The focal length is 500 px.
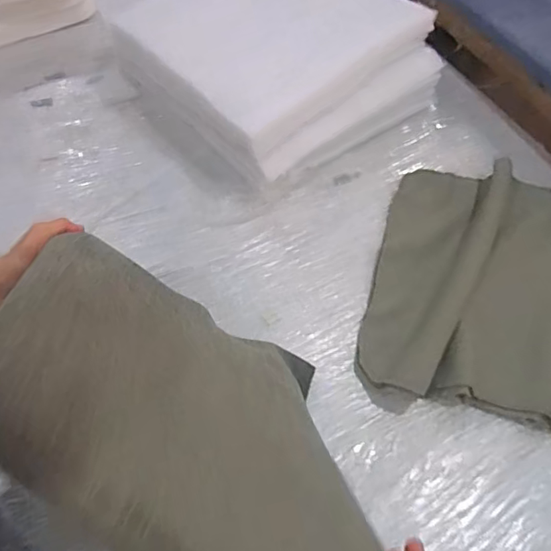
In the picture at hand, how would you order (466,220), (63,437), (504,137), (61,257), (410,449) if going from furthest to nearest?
(504,137)
(466,220)
(410,449)
(61,257)
(63,437)

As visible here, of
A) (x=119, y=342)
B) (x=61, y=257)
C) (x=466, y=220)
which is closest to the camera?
(x=119, y=342)

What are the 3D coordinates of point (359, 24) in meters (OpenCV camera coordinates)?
(0.170, -0.530, 1.022)

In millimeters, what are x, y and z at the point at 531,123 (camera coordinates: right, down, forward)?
(576, -362, 1225)

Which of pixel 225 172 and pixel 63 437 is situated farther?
pixel 225 172

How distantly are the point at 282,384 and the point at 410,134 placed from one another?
2.185ft

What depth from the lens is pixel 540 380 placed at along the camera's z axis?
0.862 m

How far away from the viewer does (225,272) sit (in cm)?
90.0

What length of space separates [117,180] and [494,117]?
2.874ft

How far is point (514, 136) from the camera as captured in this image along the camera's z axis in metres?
1.176

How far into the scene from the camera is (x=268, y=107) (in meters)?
0.897

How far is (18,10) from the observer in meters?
1.083

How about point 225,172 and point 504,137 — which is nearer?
point 225,172

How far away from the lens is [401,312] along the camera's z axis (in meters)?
0.889

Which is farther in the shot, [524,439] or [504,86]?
[504,86]

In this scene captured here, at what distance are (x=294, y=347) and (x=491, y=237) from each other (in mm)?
433

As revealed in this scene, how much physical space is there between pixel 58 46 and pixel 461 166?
3.300 ft

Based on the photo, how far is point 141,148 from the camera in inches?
40.19

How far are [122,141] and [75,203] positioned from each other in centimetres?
19.1

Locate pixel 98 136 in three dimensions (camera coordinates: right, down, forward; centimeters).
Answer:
(-39.3, -30.9, 102.6)

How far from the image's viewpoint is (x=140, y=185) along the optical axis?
0.970 metres

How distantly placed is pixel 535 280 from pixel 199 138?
66.3 centimetres

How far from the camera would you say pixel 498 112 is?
48.81 inches
